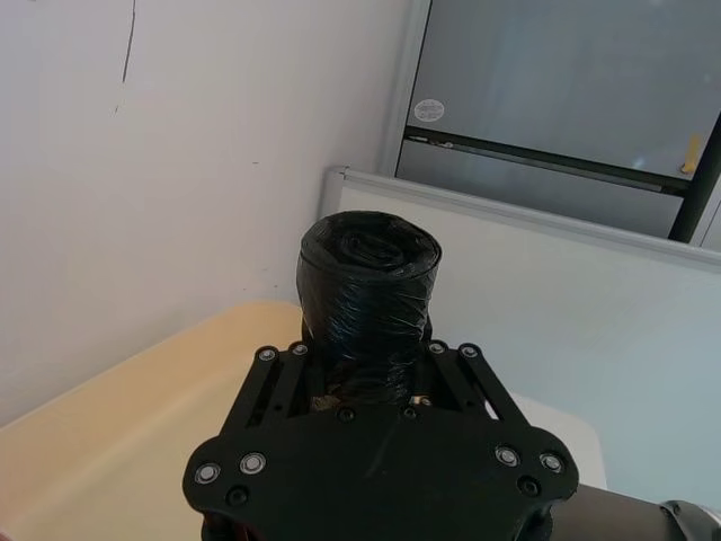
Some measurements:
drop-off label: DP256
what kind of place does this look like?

indoors, in a room corner by a window

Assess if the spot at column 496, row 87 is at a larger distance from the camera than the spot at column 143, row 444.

Yes.

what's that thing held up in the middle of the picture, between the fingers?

a roll of plastic bags

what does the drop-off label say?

dp256

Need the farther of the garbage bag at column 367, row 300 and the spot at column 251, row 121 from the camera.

That would be the spot at column 251, row 121.

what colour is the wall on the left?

the wall on the left is white.

